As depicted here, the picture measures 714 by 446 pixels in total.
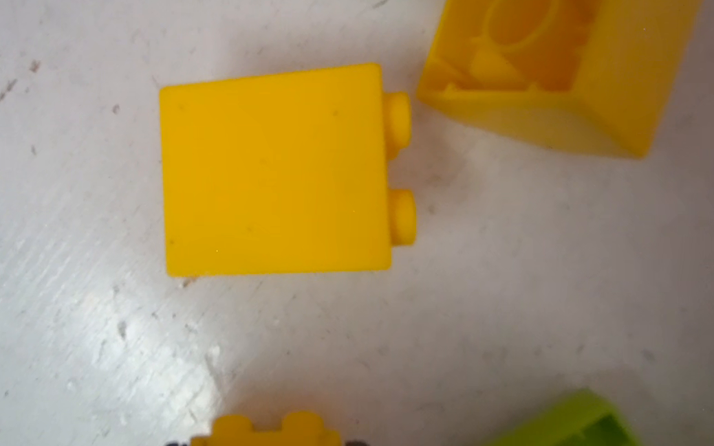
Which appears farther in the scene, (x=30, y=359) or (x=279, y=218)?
(x=30, y=359)

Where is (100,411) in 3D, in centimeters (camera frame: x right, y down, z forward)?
(-6.4, 4.5, 10.7)

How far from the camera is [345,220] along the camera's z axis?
3.03 inches

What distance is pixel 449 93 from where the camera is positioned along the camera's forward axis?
93 millimetres

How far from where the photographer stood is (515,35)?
9.3 cm

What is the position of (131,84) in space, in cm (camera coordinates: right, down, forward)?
(-5.6, -3.2, 10.5)

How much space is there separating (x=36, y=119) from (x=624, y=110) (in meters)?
0.127

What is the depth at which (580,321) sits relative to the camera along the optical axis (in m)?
0.110

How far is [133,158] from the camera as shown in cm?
10.6

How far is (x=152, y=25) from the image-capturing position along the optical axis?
10.5 centimetres

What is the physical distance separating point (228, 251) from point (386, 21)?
6.3 cm

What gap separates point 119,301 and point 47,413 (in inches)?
1.35

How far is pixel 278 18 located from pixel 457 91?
0.148ft

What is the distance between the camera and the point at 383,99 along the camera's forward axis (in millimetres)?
80

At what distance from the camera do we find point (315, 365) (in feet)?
0.356

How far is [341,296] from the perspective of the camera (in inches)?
4.26

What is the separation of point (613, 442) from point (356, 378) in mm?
48

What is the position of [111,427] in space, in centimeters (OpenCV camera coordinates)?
(-6.1, 4.8, 10.7)

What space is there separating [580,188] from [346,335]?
5.8cm

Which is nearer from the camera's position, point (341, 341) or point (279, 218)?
point (279, 218)
